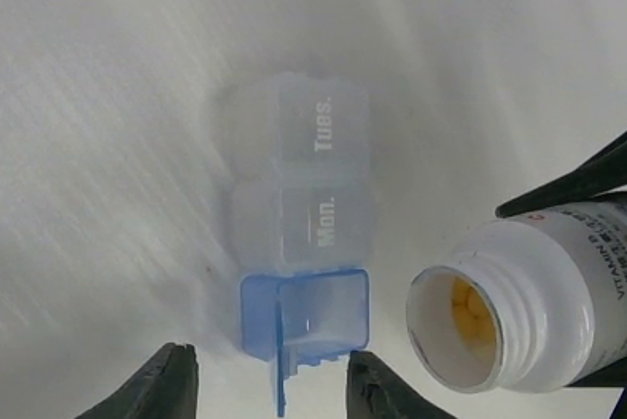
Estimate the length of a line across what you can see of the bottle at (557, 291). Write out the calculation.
Actual size ~ 4.7 cm
Edge pixels: (538, 210), (578, 378)
Size in pixels = sqrt((578 - 538)**2 + (378 - 210)**2) = 173 px
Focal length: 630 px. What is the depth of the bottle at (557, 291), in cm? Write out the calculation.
Distance from the camera = focal length * actual size / size in pixels = 630 * 4.7 / 173 = 17.1 cm
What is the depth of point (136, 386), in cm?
11.4
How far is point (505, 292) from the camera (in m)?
0.156
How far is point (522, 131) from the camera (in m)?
0.292
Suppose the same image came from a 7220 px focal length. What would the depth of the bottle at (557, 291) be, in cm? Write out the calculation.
Distance from the camera = focal length * actual size / size in pixels = 7220 * 4.7 / 173 = 196.2 cm
